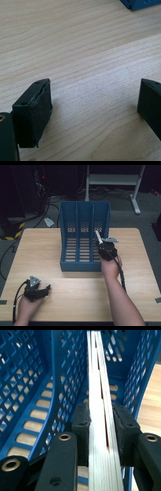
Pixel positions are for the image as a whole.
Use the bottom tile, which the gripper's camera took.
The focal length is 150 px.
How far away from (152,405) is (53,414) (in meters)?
0.193

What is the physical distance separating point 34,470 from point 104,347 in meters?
0.229

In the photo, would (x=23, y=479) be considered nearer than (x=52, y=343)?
Yes

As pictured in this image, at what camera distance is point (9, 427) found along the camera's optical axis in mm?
225

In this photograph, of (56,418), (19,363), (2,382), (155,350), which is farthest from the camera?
(19,363)

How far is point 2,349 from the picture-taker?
17.8 centimetres

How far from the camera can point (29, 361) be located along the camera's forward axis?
0.247 meters

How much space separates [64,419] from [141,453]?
14.2 cm

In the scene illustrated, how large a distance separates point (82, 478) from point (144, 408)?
16.2cm

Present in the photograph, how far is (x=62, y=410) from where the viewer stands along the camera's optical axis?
0.610ft

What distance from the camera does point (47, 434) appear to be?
14.4cm

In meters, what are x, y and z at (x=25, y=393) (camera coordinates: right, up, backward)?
(-0.097, 0.030, -0.262)

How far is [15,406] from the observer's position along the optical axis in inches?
9.91

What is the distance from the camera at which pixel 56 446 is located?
0.219 ft

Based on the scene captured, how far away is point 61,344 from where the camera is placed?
0.137m

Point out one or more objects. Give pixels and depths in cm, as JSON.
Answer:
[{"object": "thin book", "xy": [98, 397], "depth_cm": 11.5}]

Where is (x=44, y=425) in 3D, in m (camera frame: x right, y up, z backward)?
(-0.033, -0.014, -0.138)
